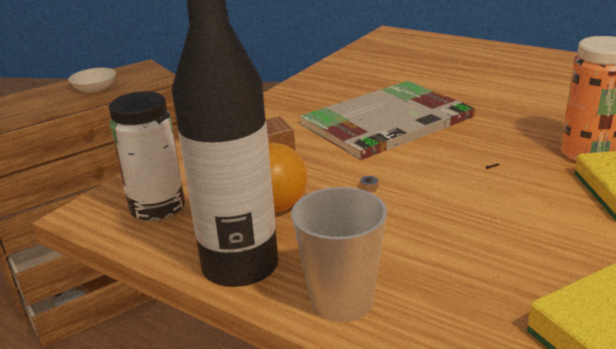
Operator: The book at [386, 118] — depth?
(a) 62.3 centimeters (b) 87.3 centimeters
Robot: b
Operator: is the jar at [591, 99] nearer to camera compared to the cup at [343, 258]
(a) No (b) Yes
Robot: a
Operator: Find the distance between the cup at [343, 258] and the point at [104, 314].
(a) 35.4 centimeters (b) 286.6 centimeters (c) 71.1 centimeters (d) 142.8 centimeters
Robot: d
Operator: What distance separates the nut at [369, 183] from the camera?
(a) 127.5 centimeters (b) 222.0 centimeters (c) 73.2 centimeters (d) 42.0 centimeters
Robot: c
